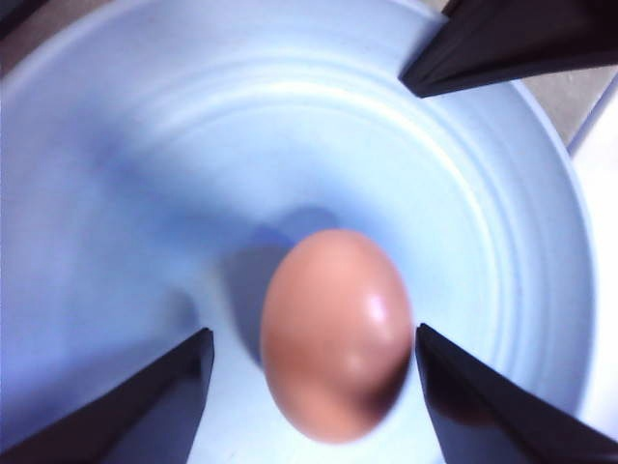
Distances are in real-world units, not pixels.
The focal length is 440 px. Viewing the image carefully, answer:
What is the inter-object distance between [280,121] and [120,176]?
0.06m

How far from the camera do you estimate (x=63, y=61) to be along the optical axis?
4.71 inches

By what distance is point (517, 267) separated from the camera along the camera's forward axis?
0.18 m

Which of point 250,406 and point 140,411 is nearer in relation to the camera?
point 140,411

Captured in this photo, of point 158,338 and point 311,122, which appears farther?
point 311,122

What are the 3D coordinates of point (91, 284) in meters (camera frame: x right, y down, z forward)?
(-0.066, 0.015, 0.126)

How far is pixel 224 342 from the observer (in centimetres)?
13.9

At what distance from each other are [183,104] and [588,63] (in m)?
0.12

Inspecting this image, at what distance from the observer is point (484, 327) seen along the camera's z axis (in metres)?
0.17

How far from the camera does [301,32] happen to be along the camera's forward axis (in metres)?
0.15

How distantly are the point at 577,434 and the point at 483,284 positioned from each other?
0.344 ft

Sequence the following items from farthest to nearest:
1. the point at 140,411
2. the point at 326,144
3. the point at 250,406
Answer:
1. the point at 326,144
2. the point at 250,406
3. the point at 140,411

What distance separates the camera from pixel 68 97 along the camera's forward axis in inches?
4.84

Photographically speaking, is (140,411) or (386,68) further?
(386,68)

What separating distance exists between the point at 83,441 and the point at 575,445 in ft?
0.26

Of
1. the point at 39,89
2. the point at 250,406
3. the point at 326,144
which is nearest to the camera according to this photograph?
the point at 39,89

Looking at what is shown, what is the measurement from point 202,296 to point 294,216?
1.60 inches

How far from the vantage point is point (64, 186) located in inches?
4.93

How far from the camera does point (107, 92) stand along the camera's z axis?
0.13 meters

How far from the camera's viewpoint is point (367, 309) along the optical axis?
11.8 cm

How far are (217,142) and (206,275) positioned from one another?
0.148 ft

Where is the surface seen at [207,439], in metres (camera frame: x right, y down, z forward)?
(-0.036, 0.065, 0.137)

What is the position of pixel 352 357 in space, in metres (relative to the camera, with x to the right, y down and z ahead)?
(0.008, 0.033, 0.114)
